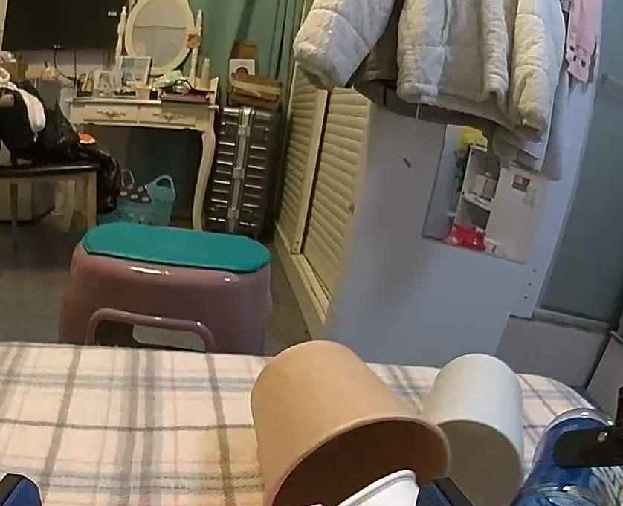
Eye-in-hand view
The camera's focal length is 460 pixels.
how much deeper in the frame is the spot at pixel (279, 65) than the spot at pixel (299, 316)
Answer:
0.8 metres
The spot at pixel (279, 65) from the spot at pixel (299, 316), distance?
Answer:
1.6 metres
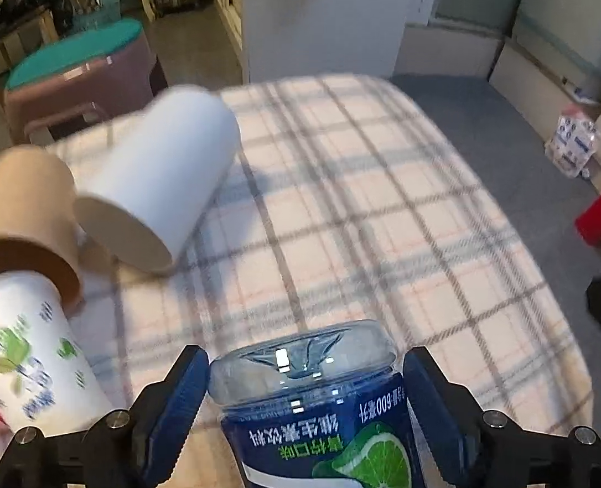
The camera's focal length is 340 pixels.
how much deeper in the frame is the spot at pixel (424, 20) than the spot at pixel (252, 416)
Answer:
1.0 metres
The spot at pixel (540, 41) from the spot at pixel (529, 182), distance?
Answer:
0.7 metres
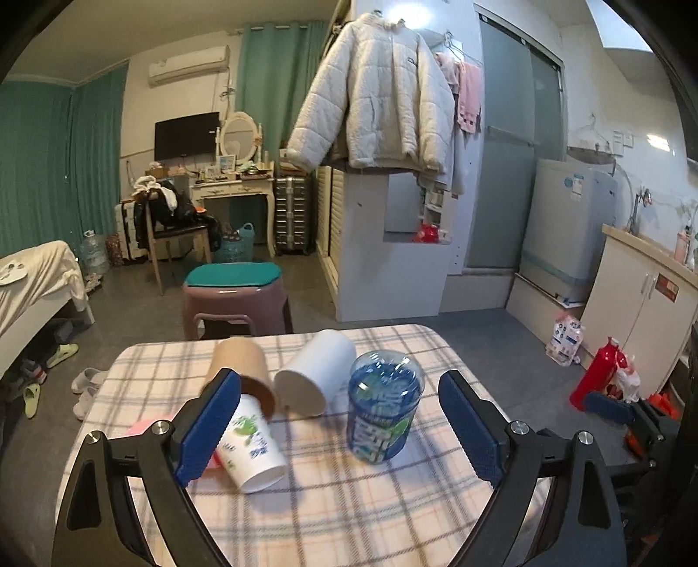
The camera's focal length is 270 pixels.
The spot at pixel (521, 369) from the spot at pixel (233, 111), distance?
Answer:
3.1 metres
